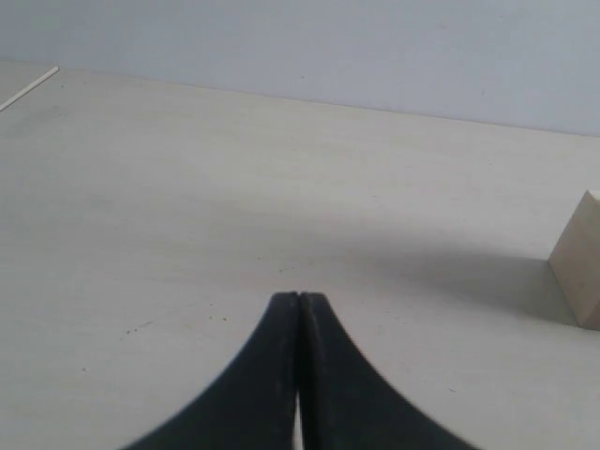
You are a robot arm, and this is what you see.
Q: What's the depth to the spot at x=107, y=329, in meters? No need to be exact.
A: Approximately 0.32 m
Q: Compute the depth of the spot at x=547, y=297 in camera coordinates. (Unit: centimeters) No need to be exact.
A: Approximately 39 cm
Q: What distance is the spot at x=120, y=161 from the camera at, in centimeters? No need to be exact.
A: Approximately 49 cm
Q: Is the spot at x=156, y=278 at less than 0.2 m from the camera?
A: No
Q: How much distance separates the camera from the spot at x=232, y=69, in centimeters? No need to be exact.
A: Approximately 67 cm
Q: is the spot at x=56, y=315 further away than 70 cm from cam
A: No
